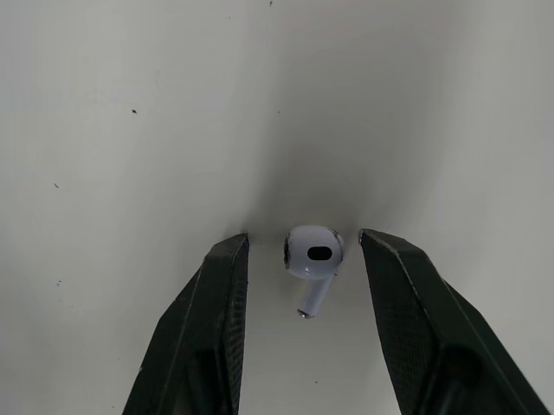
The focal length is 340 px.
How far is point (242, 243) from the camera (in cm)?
8.1
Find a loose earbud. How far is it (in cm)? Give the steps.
Pixel: (313, 255)
Endpoints: (289, 271), (337, 271)
Span in pixels = 337 - 289 = 48 px
Actual span ~ 1.3 cm
Depth = focal length * actual span / span in pixels = 340 * 1.3 / 48 = 9.2 cm
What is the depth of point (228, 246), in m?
0.078
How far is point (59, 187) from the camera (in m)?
0.091
